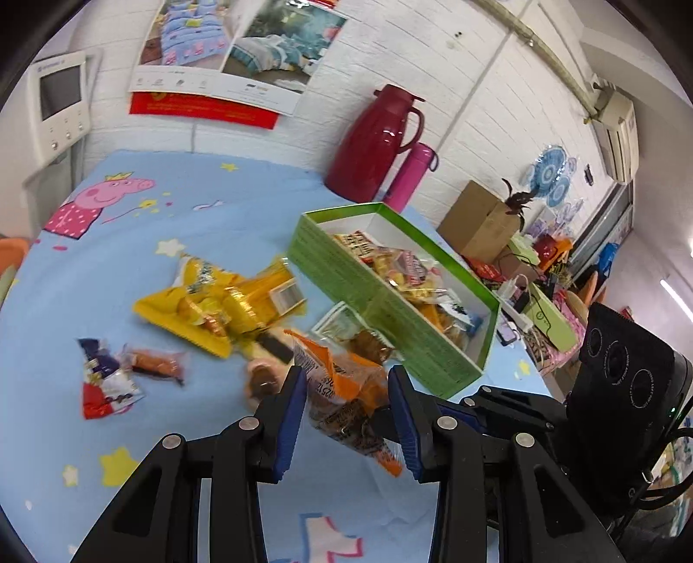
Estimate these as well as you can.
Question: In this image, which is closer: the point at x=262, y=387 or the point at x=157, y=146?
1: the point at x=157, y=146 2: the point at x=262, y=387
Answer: 2: the point at x=262, y=387

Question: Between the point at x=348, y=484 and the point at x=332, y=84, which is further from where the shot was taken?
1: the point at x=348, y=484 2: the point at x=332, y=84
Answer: 2: the point at x=332, y=84

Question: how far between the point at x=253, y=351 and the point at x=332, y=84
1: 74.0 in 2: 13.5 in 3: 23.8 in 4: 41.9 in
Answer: 3: 23.8 in

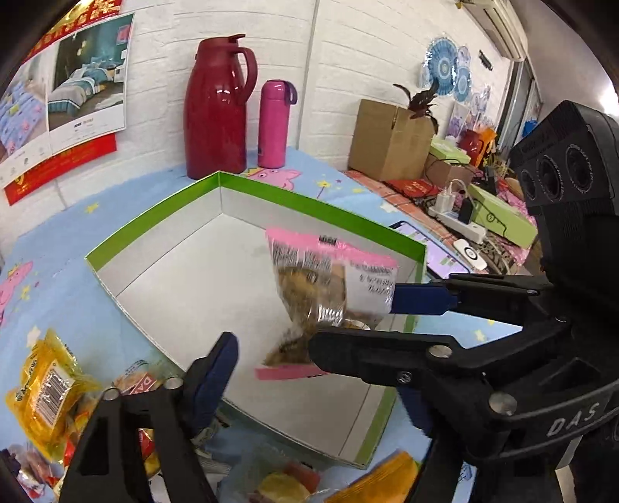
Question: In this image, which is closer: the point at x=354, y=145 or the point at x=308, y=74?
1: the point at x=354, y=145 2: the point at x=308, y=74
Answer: 2: the point at x=308, y=74

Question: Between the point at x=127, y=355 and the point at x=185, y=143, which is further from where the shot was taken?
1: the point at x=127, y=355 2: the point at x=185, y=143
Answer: 2: the point at x=185, y=143

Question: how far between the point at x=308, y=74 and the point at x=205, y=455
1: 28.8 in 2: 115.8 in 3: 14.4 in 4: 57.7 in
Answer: 1: 28.8 in

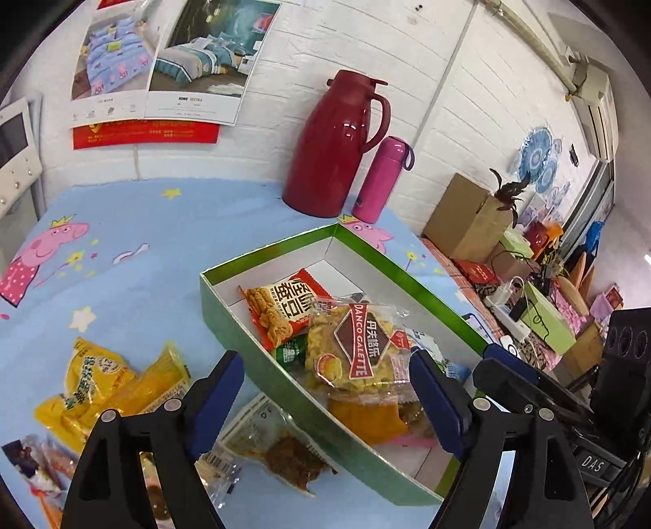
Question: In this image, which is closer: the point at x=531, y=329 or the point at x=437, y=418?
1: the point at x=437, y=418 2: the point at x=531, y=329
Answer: 1: the point at x=437, y=418

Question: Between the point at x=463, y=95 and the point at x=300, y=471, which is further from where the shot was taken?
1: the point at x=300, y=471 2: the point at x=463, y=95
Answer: 2: the point at x=463, y=95

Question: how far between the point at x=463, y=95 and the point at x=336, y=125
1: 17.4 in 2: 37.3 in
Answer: 1: 17.4 in

